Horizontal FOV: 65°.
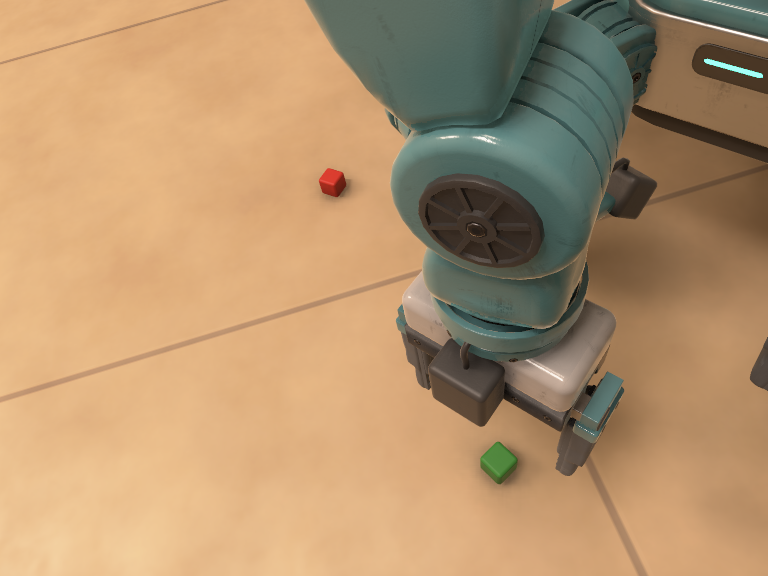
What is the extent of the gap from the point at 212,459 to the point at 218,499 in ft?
0.117

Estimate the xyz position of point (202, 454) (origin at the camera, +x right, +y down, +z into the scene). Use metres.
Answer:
(-0.157, 0.144, 0.521)

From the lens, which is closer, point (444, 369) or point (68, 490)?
point (444, 369)

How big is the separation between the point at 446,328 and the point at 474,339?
1.09 inches

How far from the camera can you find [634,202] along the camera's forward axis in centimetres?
30.0

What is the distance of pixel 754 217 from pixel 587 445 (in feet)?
1.287

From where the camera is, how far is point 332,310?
1.922 feet

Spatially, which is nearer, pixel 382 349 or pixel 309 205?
pixel 382 349

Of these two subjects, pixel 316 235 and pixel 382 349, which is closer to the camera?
pixel 382 349

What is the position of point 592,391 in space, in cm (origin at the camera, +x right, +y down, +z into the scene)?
(11.1, 5.5, 32.2)

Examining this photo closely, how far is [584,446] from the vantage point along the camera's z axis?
31.9cm

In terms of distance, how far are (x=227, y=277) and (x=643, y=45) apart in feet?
1.419

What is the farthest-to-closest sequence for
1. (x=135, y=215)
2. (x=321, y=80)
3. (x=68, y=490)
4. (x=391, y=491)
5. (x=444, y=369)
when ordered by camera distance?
(x=321, y=80), (x=135, y=215), (x=68, y=490), (x=391, y=491), (x=444, y=369)

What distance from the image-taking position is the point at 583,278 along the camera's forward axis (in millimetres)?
259

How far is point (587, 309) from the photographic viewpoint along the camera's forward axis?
0.282 m

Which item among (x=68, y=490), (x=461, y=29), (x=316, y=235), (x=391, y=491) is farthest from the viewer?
(x=316, y=235)

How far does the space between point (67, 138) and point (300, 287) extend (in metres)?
0.429

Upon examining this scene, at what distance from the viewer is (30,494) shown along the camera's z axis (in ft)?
1.714

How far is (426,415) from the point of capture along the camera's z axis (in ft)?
1.684

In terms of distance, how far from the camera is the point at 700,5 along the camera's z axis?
355 mm

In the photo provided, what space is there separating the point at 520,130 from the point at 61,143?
31.00 inches

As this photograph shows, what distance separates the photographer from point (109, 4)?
38.32 inches

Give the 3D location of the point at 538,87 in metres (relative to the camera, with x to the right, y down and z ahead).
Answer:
(0.045, -0.058, 0.176)
